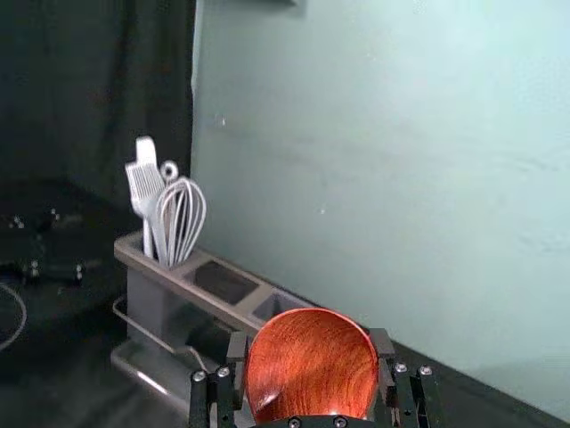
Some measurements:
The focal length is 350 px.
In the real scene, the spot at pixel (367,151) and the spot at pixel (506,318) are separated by 468 millimetres, point to point.
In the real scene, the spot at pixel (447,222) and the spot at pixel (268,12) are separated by 606 millimetres, point to point.
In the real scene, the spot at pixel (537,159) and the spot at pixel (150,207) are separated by 676 millimetres, point to point.
